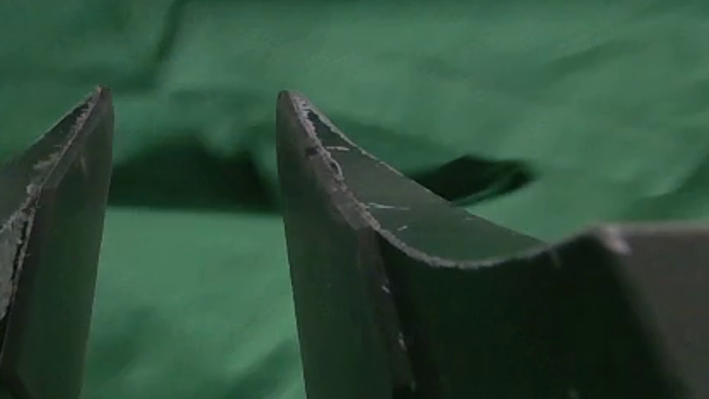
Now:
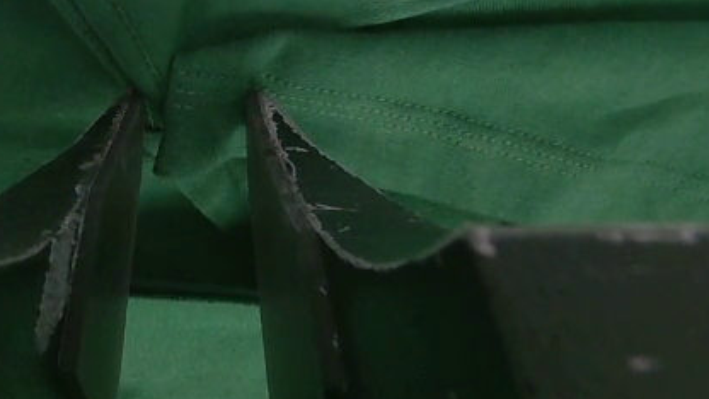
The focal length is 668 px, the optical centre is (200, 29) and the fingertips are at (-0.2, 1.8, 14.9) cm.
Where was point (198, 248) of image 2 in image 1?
[201, 176]
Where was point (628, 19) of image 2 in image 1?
out of view
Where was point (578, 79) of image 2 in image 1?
[524, 29]
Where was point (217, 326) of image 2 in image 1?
[227, 244]
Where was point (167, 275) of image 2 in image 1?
[172, 195]
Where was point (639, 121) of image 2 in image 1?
[577, 66]
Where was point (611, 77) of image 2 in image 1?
[551, 27]
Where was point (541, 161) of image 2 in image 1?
[497, 100]
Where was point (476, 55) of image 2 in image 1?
[438, 10]
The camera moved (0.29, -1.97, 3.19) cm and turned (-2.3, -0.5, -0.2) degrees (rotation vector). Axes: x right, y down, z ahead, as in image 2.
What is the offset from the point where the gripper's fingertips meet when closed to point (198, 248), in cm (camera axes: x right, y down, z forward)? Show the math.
In image 1: (201, 176)
Lens distortion: small
Without the rotation = (201, 176) rotated by (2.3, 0.5, 0.2) degrees = (206, 148)
Shift in y = 148 - 248 = -100 px
Pixels from centre = 148 - 29 = 119 px
Depth = (focal length * move down - pixels from centre * move ahead) / shift = (668 * (-1.97) - 119 * 3.19) / (-100) = (-1315.96 - 379.61) / (-100) = -1695.57 / (-100) = 17.0 cm
Right of the camera = (x - centre x) * depth / focal length = (198 - 200) * 17.0 / 668 = -0.1 cm
Down from the camera = (y - centre y) * depth / focal length = (248 - 29) * 17.0 / 668 = 5.6 cm
From the fingertips = (right, down, depth) - fingertips = (-0.1, 5.6, 17.0) - (-0.2, 1.8, 14.9) = (0.1, 3.8, 2.1) cm
Between the fingers? no
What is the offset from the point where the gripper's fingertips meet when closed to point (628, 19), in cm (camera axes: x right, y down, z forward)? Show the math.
In image 1: out of view, so can't triangulate
Depth ~ 15.4 cm
Right of the camera = (x - centre x) * depth / focal length = (628 - 200) * 15.4 / 668 = 9.9 cm
Down from the camera = (y - centre y) * depth / focal length = (19 - 29) * 15.4 / 668 = -0.2 cm
From the fingertips = (right, down, depth) - fingertips = (9.9, -0.2, 15.4) - (-0.2, 1.8, 14.9) = (10.1, -2.0, 0.5) cm
Between the fingers? no
